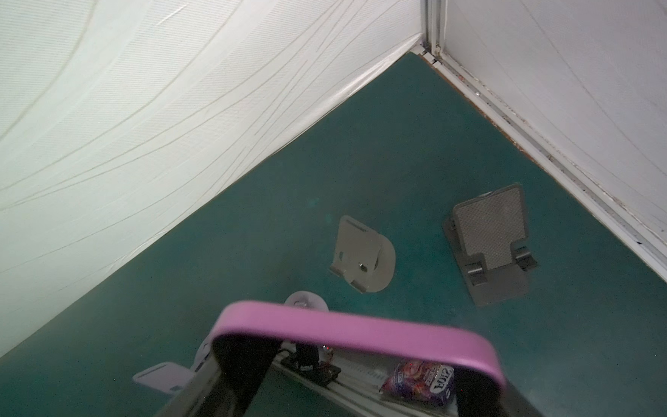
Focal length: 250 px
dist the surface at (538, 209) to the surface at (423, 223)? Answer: about 15.1 centimeters
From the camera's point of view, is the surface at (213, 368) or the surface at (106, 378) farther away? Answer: the surface at (106, 378)
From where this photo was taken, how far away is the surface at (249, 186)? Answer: about 51.8 centimeters
